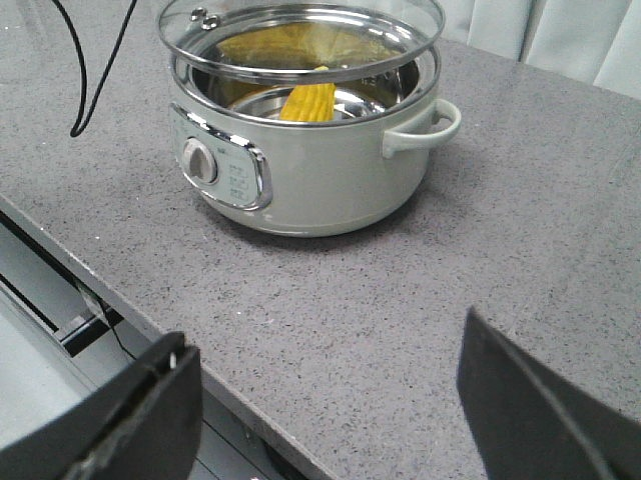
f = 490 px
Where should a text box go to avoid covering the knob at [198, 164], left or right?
right
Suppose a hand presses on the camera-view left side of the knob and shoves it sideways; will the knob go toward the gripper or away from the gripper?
toward the gripper
